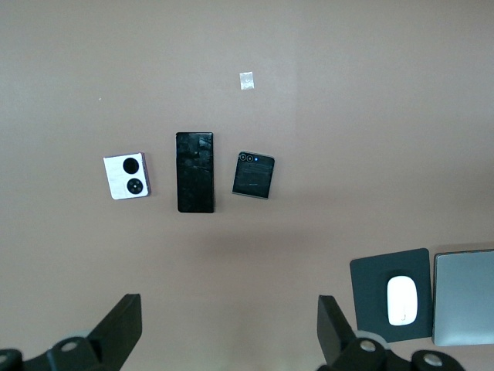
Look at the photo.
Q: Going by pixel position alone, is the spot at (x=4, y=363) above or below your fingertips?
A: In the 2D image, the spot at (x=4, y=363) is below the fingertips.
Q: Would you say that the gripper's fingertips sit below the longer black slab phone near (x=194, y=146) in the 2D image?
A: Yes.
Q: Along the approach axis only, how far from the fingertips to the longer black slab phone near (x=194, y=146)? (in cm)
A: The longer black slab phone near (x=194, y=146) is 41.4cm ahead.
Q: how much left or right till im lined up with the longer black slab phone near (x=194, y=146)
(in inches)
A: Roughly 3.7in to the left for the longer black slab phone near (x=194, y=146).
